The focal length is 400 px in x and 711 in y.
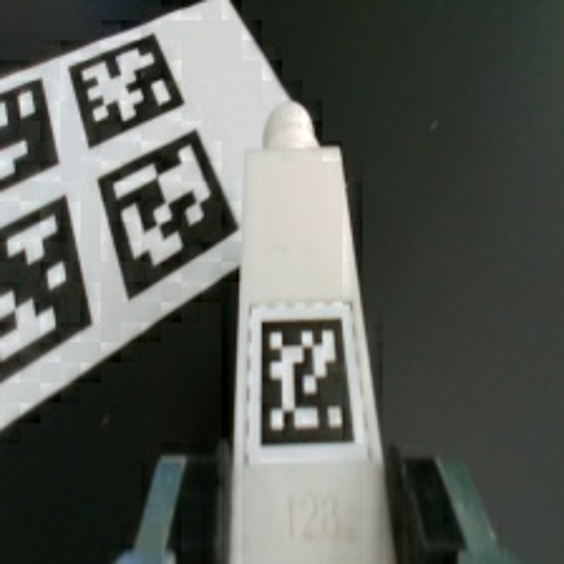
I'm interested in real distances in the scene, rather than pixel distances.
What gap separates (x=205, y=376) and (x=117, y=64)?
0.437ft

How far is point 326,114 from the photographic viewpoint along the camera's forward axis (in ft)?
0.692

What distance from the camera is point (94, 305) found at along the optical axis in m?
0.152

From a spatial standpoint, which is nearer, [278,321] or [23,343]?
[278,321]

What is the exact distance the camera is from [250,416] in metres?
0.084

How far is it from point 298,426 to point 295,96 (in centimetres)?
15.2

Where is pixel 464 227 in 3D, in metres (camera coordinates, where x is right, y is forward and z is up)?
(0.081, 0.180, 0.013)

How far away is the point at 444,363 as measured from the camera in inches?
5.91

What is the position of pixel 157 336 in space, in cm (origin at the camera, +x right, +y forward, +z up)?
(-4.8, 14.8, -1.2)

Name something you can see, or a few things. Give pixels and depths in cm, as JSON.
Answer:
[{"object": "marker board", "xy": [101, 177], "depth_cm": 18.2}]

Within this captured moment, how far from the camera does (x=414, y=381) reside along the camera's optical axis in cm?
14.6

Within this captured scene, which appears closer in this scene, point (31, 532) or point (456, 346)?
point (31, 532)

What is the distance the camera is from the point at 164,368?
143 mm

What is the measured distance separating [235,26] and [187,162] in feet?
0.262

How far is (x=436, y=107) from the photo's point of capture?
21.9cm

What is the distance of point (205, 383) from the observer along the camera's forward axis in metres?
0.141

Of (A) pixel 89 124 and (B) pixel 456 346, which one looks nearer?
(B) pixel 456 346

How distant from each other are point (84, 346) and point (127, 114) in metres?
0.083
